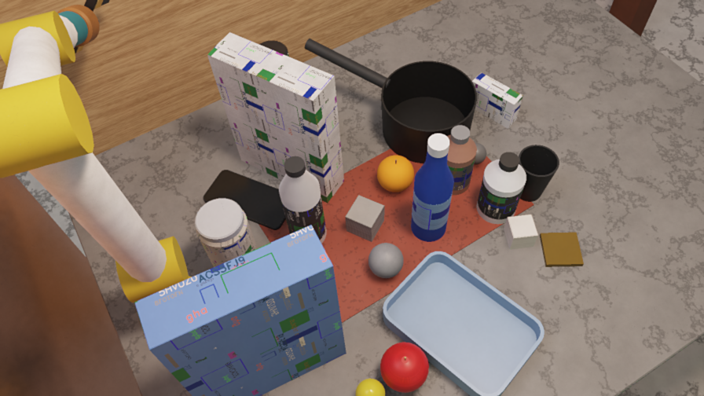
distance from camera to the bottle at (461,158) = 39.0 inches
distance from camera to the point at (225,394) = 32.4 inches
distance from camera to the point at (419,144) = 42.1 inches
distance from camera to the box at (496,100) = 44.2 inches
